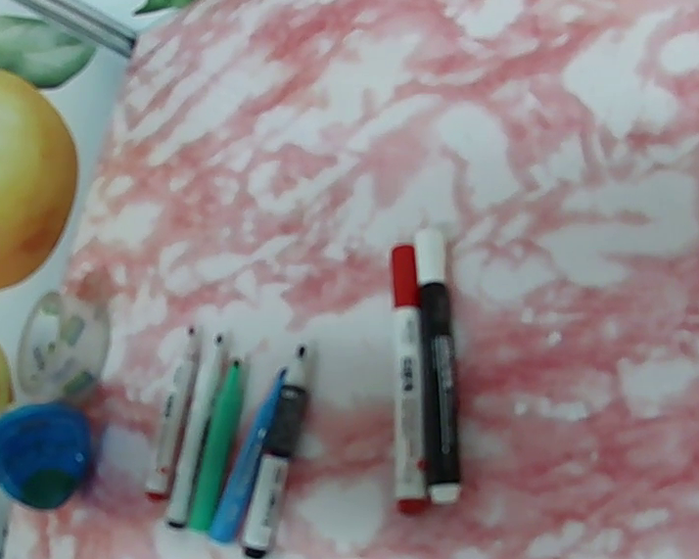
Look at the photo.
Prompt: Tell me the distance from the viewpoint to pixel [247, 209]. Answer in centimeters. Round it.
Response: Roughly 49cm

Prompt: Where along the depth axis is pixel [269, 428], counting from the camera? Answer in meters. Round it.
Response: Roughly 0.38m

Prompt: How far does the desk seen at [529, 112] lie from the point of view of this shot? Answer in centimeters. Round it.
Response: Roughly 35cm

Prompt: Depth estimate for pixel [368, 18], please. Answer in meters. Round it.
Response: Roughly 0.47m

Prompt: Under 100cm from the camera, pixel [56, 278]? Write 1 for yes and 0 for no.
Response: 1

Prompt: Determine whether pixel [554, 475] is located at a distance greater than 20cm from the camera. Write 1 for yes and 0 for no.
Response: 1

